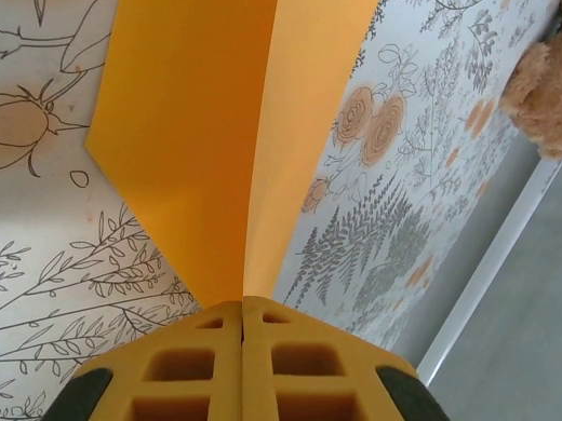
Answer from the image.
Counting only the direction the gripper points, the fluffy brown teddy bear is ahead of the jaw tips by 29.6 cm.
The side of the gripper that the fluffy brown teddy bear is on is the right.
Moving straight along its axis, the tool tip reaches the level of the orange-yellow paper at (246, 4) after 1.5 cm.
The in-plane displacement between the gripper axis and the orange-yellow paper amounts to 0.0 cm to the right and 6.4 cm up.
